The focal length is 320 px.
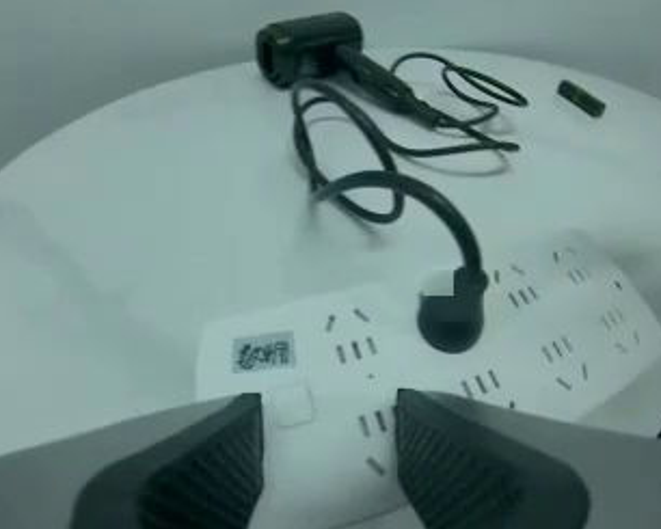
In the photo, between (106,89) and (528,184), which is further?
(106,89)

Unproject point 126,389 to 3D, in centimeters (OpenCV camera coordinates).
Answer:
(-10.7, 6.8, 15.2)

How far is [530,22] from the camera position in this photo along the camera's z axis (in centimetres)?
43.2

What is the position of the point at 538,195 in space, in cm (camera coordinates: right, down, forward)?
(16.8, -5.3, 23.1)

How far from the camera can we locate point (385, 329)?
0.126 m

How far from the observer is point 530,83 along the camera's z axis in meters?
0.374

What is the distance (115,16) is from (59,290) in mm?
402

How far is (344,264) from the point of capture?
197 mm

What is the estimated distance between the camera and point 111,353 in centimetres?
16.4

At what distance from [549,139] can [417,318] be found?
28.9 centimetres

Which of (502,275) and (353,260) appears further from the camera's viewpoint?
(353,260)

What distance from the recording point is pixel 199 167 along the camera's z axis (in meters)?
0.262

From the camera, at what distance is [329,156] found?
26.4 centimetres

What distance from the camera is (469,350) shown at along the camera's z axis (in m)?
0.124

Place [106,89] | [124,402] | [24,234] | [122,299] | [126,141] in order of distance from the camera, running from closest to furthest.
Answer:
1. [124,402]
2. [122,299]
3. [24,234]
4. [126,141]
5. [106,89]

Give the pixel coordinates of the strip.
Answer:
[545, 320]

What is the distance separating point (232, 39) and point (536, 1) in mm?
520

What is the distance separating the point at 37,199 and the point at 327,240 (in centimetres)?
29.6
